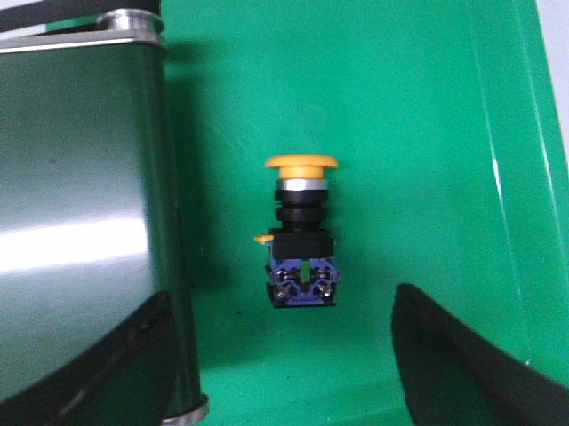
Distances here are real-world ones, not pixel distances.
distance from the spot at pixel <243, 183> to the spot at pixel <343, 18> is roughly 118 millimetres
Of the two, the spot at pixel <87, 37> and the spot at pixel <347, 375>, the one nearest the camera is the spot at pixel <87, 37>.
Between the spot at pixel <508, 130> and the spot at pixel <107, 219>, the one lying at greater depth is the spot at pixel <508, 130>.
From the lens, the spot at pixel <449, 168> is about 270 millimetres away.
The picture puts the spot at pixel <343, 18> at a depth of 266 millimetres.
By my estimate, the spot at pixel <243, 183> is 250 millimetres from the camera.
